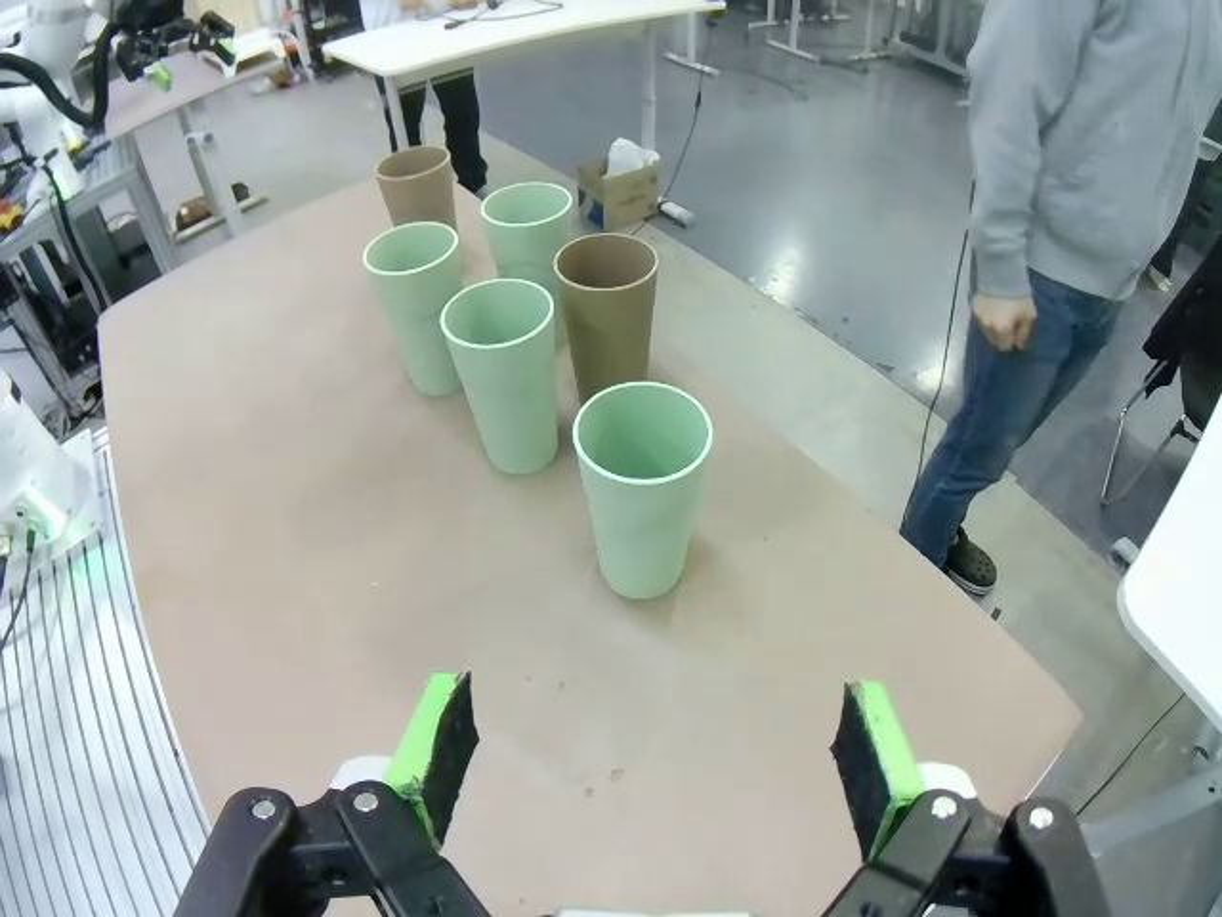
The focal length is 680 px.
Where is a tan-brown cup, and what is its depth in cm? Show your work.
Pixel: (608, 352)
Opposite edges: (566, 322), (651, 308)
Size in the image = sqrt((651 - 566)^2 + (322 - 308)^2) = 86 px
Real size ≈ 7.3 cm
Depth = focal length * real size / size in the image = 680 * 7.3 / 86 = 57.7 cm
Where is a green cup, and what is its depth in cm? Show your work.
Pixel: (642, 434)
Opposite edges: (585, 490), (703, 490)
Size in the image = 703 - 585 = 118 px
Real size ≈ 7.6 cm
Depth = focal length * real size / size in the image = 680 * 7.6 / 118 = 43.8 cm
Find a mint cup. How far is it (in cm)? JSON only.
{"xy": [422, 285], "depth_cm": 57.2}
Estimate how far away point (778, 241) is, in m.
2.538
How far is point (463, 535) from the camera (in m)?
0.583
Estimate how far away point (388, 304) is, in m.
0.595
